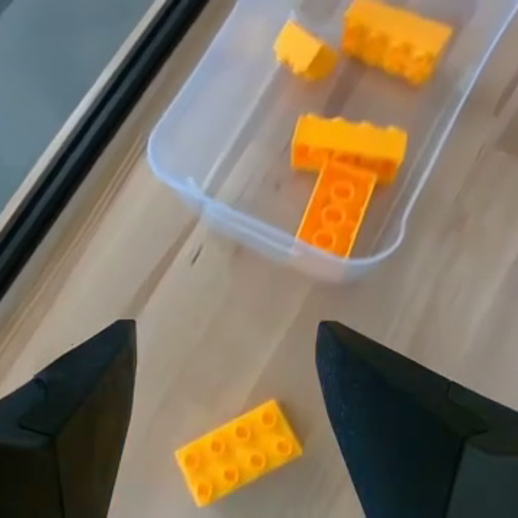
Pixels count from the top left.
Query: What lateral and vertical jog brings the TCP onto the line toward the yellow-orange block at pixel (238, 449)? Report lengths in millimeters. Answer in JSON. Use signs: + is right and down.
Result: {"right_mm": 15, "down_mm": 128}
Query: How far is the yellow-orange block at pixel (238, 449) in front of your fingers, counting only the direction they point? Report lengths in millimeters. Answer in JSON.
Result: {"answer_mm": 109}
